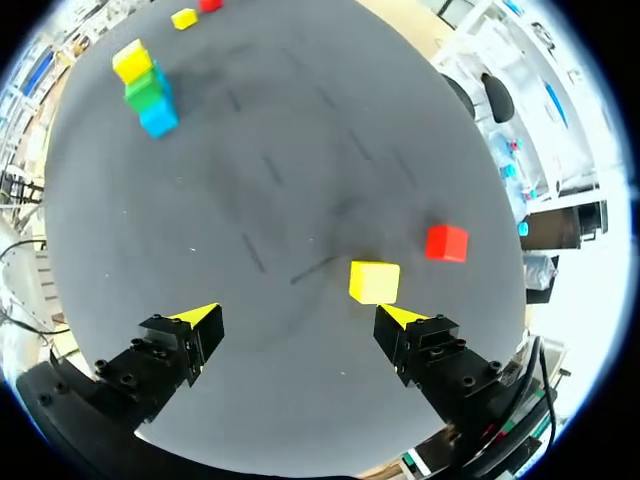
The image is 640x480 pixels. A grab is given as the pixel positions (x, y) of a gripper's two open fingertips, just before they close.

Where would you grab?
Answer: [[435, 279], [447, 212]]

